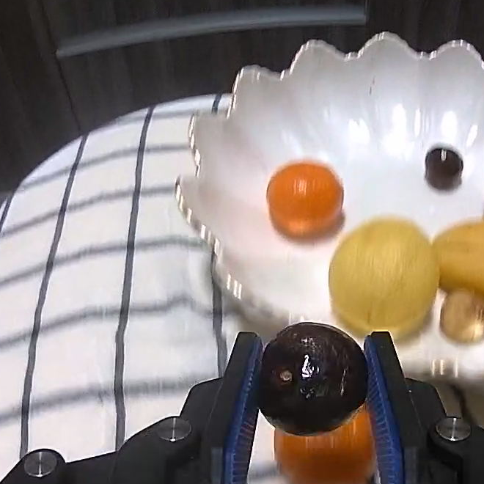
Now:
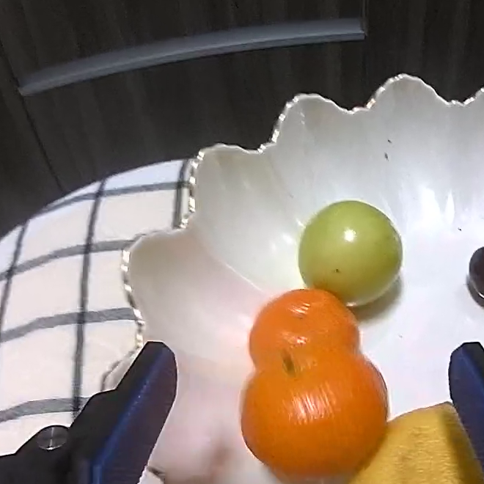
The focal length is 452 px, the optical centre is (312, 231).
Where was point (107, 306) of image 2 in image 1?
[158, 185]
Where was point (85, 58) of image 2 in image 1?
[120, 27]
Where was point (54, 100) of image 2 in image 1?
[89, 62]
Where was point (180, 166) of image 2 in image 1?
[215, 100]
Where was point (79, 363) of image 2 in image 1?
[135, 221]
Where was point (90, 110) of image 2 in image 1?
[121, 73]
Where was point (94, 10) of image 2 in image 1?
out of view
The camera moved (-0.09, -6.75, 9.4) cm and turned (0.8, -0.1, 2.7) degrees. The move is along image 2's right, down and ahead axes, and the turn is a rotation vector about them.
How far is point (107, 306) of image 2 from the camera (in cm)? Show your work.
Match in image 1: (158, 185)
Lens distortion: too large to triangulate
Estimated depth ≈ 23.8 cm
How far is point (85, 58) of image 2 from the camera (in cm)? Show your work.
Match in image 1: (120, 27)
Lens distortion: too large to triangulate
Estimated depth ≈ 62.7 cm
